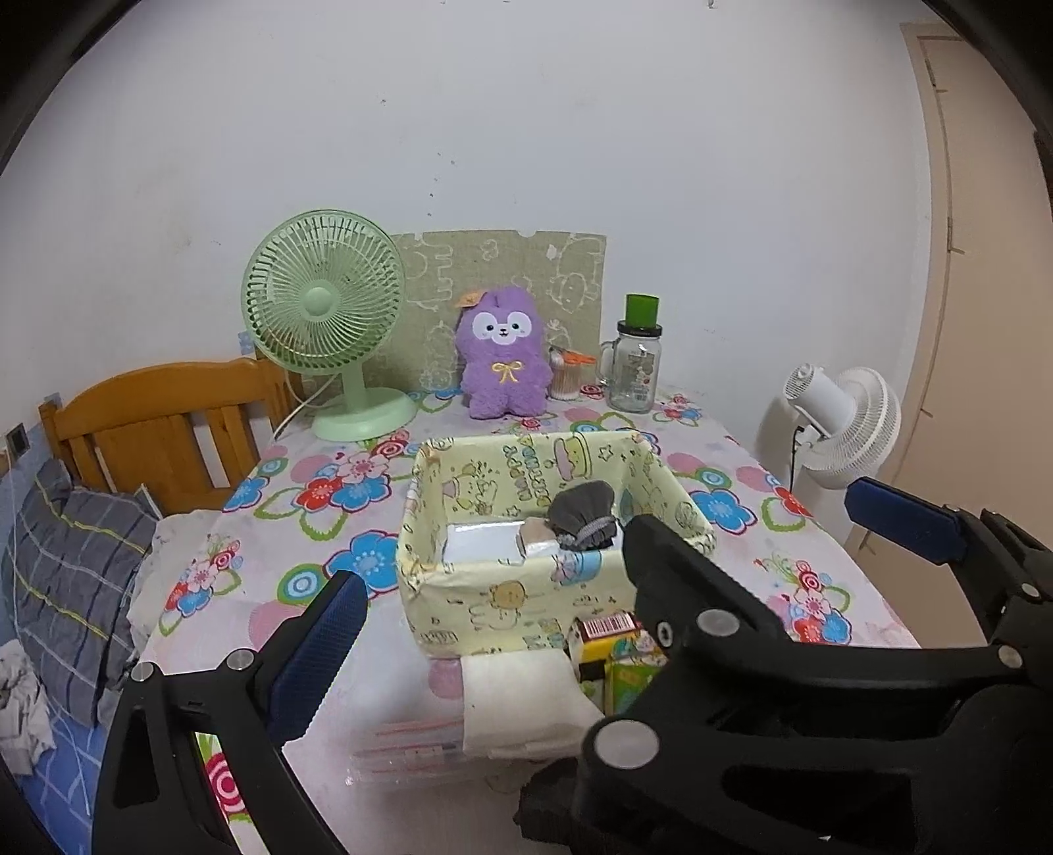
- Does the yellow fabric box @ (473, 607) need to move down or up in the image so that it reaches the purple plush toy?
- Up
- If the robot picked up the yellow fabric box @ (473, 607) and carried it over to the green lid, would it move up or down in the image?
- Up
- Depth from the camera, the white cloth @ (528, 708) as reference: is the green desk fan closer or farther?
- Farther
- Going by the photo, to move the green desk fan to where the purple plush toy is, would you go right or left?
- Right
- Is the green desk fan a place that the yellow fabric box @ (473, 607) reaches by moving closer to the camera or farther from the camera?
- Farther
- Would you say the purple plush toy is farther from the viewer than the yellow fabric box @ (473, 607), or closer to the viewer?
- Farther
